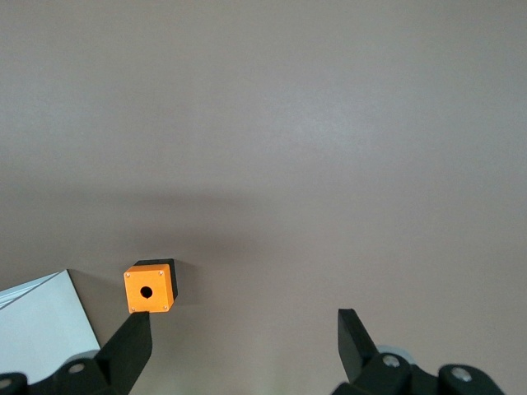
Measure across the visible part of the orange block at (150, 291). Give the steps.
Actual size ≈ 9.1 cm
Opposite edges: (149, 261), (152, 312)
Size in the image = sqrt((152 - 149)^2 + (312 - 261)^2) = 51 px
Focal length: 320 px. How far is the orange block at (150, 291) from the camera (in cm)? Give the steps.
Distance from the camera = focal length * actual size / size in the image = 320 * 9.1 / 51 = 57.1 cm
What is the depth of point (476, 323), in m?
0.634
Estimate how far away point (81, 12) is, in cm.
54.9
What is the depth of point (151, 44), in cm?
55.7
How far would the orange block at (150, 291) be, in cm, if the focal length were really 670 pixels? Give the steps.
Distance from the camera = focal length * actual size / size in the image = 670 * 9.1 / 51 = 119.5 cm
